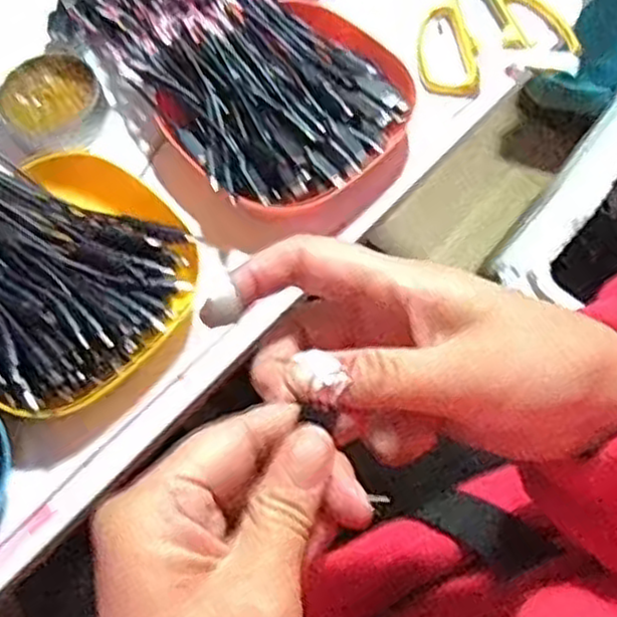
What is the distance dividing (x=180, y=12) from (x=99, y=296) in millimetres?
190

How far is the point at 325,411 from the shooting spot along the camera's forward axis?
25.1 cm

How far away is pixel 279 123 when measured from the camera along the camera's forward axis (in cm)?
43.7

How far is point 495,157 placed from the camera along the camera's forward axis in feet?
3.52

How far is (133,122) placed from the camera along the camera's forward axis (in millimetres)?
483

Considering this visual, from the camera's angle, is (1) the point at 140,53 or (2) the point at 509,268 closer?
(1) the point at 140,53

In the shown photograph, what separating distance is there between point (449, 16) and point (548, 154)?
65.0cm

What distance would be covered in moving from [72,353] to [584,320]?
0.24m

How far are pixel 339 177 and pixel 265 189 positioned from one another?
0.144ft

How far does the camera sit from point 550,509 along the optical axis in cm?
30.9

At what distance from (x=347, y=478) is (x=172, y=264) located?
0.675ft

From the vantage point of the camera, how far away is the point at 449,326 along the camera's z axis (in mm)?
269

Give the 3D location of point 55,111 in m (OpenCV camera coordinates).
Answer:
(-0.159, -0.124, 0.474)

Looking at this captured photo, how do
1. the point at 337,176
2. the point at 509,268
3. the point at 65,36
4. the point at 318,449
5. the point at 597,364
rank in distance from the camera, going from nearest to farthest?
the point at 318,449
the point at 597,364
the point at 337,176
the point at 65,36
the point at 509,268

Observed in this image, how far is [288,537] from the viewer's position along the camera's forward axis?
0.23 m

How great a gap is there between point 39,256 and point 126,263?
0.05 meters

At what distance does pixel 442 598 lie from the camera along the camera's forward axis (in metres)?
0.39

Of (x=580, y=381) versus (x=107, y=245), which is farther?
(x=107, y=245)

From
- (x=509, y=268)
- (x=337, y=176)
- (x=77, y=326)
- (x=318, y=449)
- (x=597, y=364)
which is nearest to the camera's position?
(x=318, y=449)

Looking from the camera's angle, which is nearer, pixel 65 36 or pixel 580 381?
pixel 580 381

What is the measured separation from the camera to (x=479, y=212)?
3.215 feet

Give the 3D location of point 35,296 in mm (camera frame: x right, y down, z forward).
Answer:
(-138, -6, 383)

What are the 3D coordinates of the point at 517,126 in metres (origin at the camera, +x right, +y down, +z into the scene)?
(0.300, -0.263, 1.101)
